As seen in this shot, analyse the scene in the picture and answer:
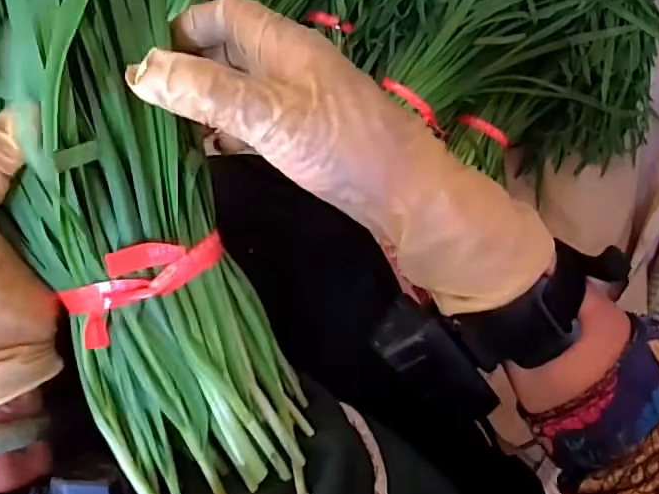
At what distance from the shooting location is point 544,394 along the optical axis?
0.888 ft

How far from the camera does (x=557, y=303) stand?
0.808ft

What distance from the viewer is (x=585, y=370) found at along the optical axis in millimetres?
255

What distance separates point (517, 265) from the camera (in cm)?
23.8

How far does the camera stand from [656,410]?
9.80 inches

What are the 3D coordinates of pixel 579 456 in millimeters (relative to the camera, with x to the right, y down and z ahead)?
(127, 96, 271)

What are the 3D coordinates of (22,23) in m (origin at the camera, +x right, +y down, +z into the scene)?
(-0.116, -0.092, 0.209)

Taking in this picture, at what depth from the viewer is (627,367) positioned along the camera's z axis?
25.3 centimetres

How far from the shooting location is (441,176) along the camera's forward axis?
23.0 cm

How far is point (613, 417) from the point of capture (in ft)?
0.825

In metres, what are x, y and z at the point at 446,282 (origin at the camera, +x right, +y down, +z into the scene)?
(0.049, 0.014, 0.254)

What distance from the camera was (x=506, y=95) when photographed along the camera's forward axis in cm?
68.3
